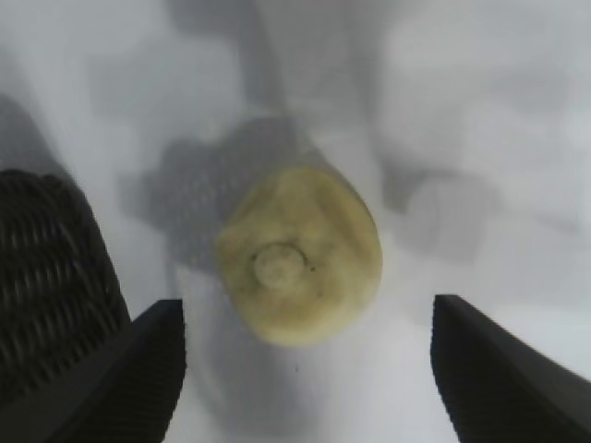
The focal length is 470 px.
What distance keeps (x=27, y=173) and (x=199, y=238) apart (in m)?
0.089

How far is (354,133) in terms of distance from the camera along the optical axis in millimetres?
171

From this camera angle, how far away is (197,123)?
19.9 centimetres

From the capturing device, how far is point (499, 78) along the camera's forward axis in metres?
0.148

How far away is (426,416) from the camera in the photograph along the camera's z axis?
0.182 m

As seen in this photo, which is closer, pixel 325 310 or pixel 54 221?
pixel 325 310

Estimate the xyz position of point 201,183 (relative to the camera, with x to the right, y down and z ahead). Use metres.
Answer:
(-0.042, -0.012, 0.204)

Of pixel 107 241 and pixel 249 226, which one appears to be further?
pixel 107 241

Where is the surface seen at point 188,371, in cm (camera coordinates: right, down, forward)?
(-5.3, 7.8, 23.1)

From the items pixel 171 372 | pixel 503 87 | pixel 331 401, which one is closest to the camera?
pixel 171 372

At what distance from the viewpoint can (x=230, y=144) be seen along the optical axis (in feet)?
0.636

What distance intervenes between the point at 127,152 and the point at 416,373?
156 millimetres

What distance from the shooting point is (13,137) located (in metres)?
0.249

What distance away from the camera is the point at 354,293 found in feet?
0.536

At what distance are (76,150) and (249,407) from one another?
0.485 ft

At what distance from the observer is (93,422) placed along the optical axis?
0.242 ft

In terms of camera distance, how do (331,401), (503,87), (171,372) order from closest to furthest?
(171,372) → (503,87) → (331,401)

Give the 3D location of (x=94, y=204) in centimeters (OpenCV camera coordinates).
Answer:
(-10.0, -0.3, 23.4)

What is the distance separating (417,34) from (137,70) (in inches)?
4.74

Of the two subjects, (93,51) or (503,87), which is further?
(93,51)

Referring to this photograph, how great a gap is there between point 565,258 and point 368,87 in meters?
0.085

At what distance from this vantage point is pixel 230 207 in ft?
0.655

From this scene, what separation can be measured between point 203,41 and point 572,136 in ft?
0.447
